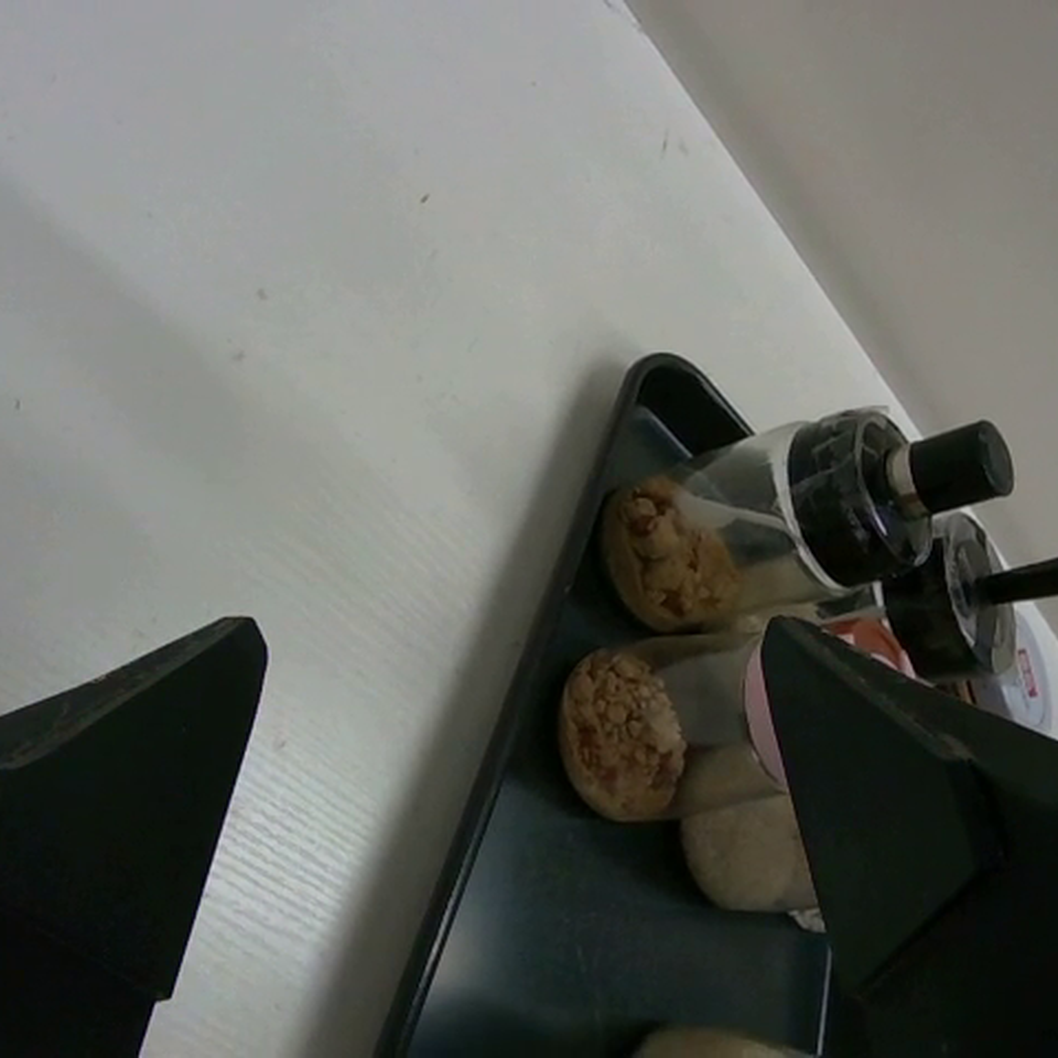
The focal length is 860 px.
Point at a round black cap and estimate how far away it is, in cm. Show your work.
Pixel: (962, 468)
Edge pixels: (912, 480), (1010, 454)
Size in pixels = sqrt((1010 - 912)^2 + (480 - 454)^2) = 101 px
Real size ≈ 3.0 cm
Depth = focal length * real size / size in pixels = 860 * 3.0 / 101 = 25.5 cm
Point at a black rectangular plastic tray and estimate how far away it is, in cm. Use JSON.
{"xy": [569, 937], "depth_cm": 28.0}
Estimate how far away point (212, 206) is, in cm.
25.8
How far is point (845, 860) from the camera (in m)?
0.11
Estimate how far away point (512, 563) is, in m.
0.31
